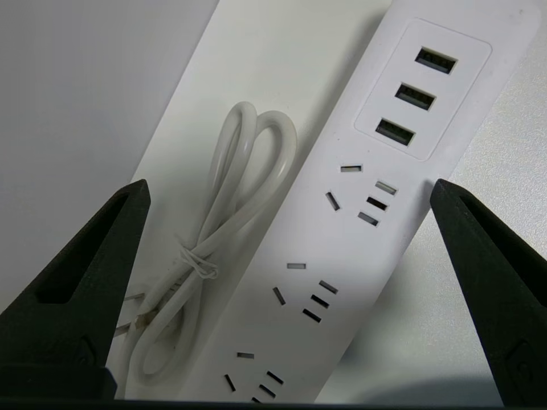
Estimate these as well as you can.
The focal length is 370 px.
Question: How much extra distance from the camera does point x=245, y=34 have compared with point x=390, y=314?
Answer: 3.1 cm

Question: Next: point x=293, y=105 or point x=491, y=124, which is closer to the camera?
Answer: Point x=491, y=124

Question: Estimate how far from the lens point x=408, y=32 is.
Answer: 13.9 cm

